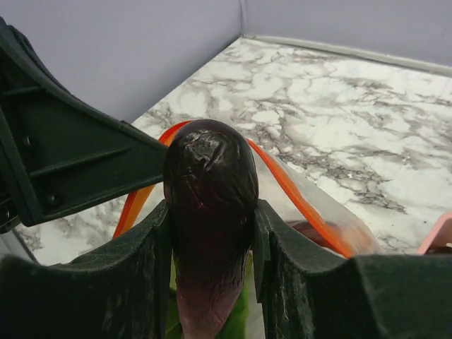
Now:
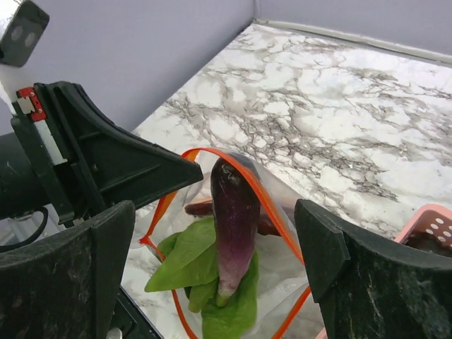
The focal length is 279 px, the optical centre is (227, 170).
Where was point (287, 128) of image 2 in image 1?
[277, 136]
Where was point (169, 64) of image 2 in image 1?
[151, 73]
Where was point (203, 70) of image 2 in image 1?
[188, 81]
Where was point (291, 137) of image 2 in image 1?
[282, 146]
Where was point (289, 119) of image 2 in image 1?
[279, 127]
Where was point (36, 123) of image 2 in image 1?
moved
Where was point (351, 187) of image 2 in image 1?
[352, 198]
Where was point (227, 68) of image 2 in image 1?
[212, 78]
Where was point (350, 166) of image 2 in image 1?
[349, 175]
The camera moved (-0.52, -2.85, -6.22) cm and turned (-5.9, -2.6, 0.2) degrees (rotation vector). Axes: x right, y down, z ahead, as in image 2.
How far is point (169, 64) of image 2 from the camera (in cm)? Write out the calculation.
In image 1: (151, 73)
Lens distortion: small
Corrected for the turn = (151, 73) rotated by (5.9, 2.6, -0.2) degrees = (161, 41)
Disparity in y = 41 − 64 = -23 px
Pixels from centre = 41 − 170 = -129 px
Depth = (focal length × move down − pixels from centre × move ahead) ÷ disparity = (279 × (-2.85) − (-129) × (-6.22)) ÷ (-23) = (-795.15 − 802.38) ÷ (-23) = -1597.53 ÷ (-23) = 69.5 cm
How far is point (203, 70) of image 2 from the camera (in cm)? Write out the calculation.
In image 1: (188, 81)
Lens distortion: small
Corrected for the turn = (188, 81) rotated by (5.9, 2.6, -0.2) degrees = (199, 49)
Disparity in y = 49 − 70 = -21 px
Pixels from centre = 49 − 170 = -121 px
Depth = (focal length × move down − pixels from centre × move ahead) ÷ disparity = (279 × (-2.85) − (-121) × (-6.22)) ÷ (-21) = (-795.15 − 752.62) ÷ (-21) = -1547.77 ÷ (-21) = 73.7 cm
